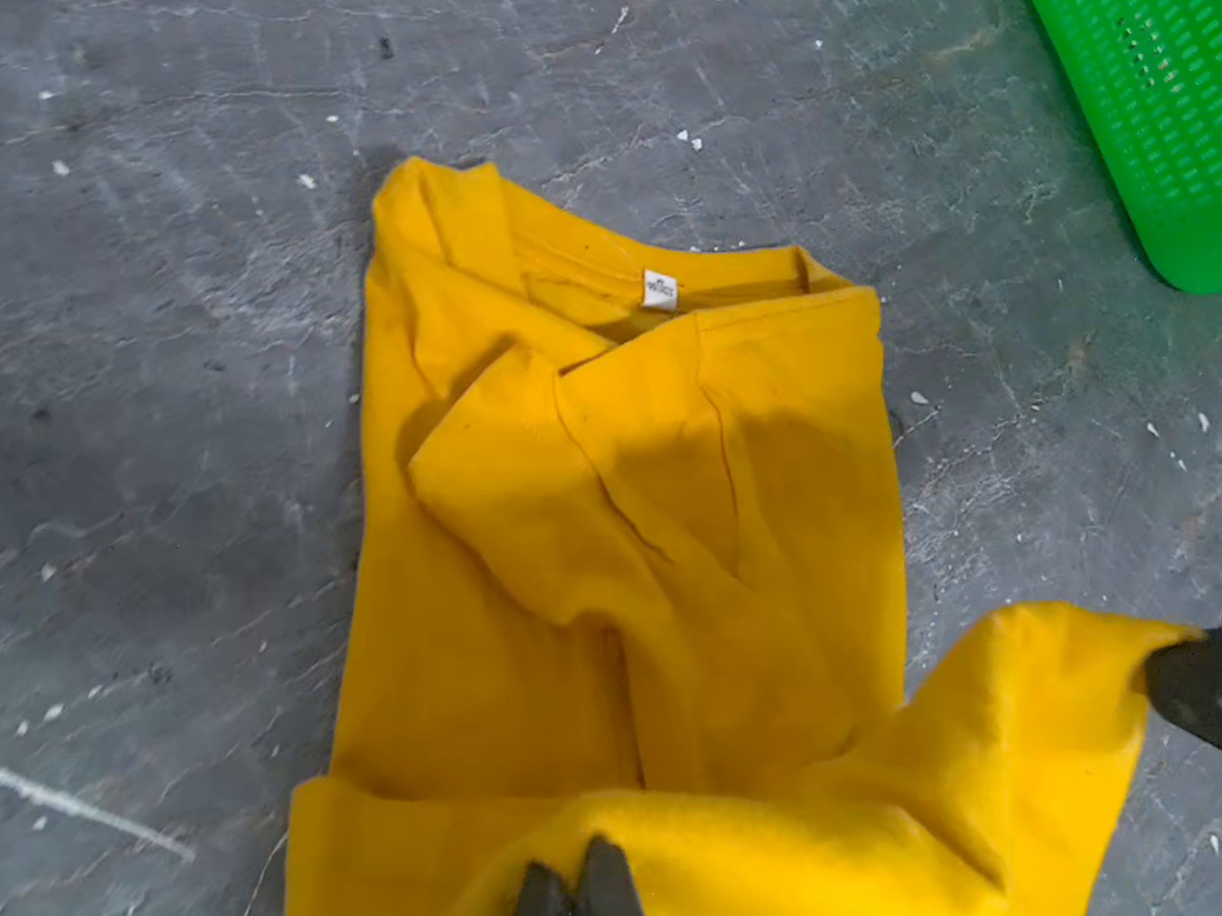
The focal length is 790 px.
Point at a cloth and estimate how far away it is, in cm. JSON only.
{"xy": [630, 631], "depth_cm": 25.5}
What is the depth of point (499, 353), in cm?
27.1
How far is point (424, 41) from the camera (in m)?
0.307
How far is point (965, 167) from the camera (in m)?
0.415
